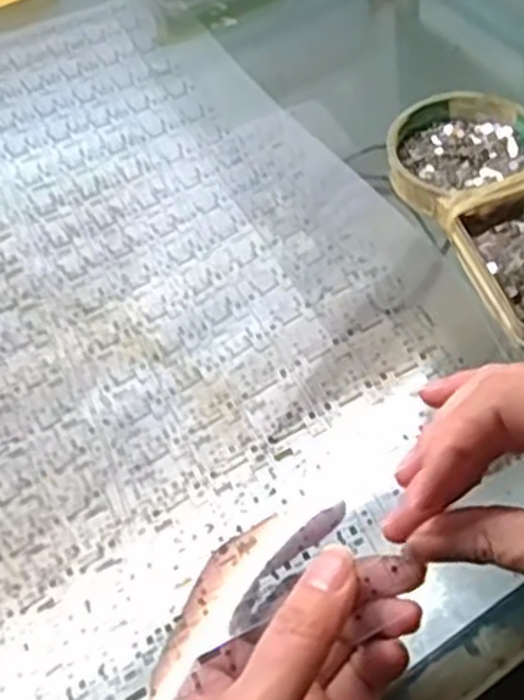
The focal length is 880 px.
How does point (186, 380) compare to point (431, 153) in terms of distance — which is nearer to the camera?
point (186, 380)

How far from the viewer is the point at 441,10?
919 millimetres

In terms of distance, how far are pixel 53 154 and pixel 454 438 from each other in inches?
13.81

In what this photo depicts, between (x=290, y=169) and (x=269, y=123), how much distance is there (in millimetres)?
41

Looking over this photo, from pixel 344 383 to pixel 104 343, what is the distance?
13.6cm

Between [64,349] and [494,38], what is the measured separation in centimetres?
62.9

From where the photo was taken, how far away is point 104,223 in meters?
0.488

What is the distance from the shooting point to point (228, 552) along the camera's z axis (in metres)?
0.311

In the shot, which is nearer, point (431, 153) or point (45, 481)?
point (45, 481)

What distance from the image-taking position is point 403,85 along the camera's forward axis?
1034 millimetres

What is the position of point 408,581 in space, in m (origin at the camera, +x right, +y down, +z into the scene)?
(0.050, 0.077, 0.293)

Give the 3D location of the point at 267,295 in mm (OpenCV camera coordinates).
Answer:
(4, -25, 400)

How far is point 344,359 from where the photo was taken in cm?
35.4

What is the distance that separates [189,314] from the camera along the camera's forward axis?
41.7 centimetres

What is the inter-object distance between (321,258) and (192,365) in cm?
7.7

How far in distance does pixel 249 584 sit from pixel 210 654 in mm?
25

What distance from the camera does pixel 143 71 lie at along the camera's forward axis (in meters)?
0.574

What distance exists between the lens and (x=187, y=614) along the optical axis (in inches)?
11.85

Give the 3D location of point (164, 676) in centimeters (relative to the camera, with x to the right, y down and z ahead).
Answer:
(-2.9, 10.3, 29.0)

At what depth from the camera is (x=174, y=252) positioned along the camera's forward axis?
0.456 meters
